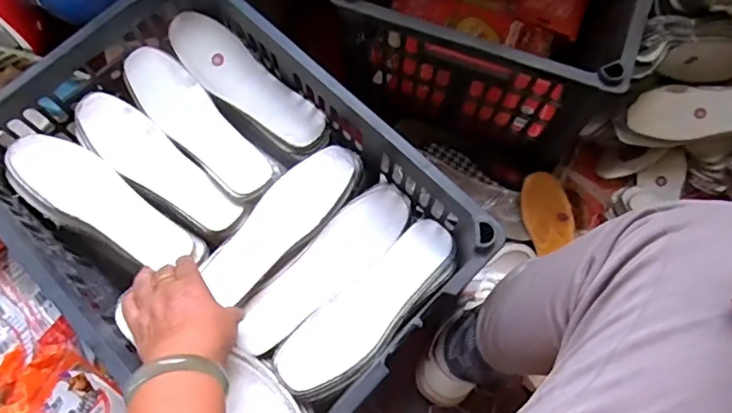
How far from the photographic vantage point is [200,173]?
24.49 inches

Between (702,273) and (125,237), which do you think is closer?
(702,273)

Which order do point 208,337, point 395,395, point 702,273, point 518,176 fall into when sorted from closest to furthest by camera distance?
point 702,273, point 208,337, point 395,395, point 518,176

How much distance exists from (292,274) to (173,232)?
142 millimetres

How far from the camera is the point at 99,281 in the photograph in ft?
1.993

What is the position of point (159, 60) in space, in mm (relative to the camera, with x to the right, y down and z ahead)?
(-250, -176, 651)

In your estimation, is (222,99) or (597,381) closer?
(597,381)

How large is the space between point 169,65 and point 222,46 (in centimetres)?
6.7

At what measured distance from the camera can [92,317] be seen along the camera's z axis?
0.503m

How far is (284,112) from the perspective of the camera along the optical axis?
0.637 meters

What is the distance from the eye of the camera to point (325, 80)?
0.573 m

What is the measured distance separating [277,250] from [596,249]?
32.6 cm

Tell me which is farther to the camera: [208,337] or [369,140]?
[369,140]

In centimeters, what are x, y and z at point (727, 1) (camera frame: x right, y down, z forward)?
(45.8, -26.0, 68.3)

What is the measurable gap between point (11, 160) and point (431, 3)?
2.026ft

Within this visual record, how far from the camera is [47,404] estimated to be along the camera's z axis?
67.9 centimetres

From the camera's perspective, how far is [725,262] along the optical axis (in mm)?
330

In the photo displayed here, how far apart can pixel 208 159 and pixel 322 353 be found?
0.257 meters

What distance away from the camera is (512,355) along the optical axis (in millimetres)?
519

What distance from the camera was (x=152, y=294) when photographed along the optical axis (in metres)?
0.489

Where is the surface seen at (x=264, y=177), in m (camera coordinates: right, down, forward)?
(-0.116, -0.033, 0.617)

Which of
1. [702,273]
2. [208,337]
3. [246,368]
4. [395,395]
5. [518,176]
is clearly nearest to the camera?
[702,273]

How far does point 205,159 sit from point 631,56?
0.488 meters
